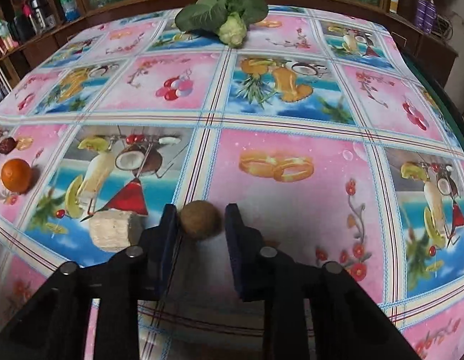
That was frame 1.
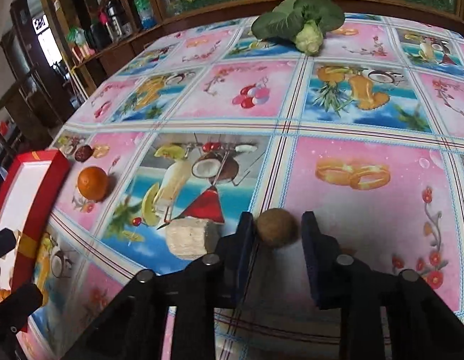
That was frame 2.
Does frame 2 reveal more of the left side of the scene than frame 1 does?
yes

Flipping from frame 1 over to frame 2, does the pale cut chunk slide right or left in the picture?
right

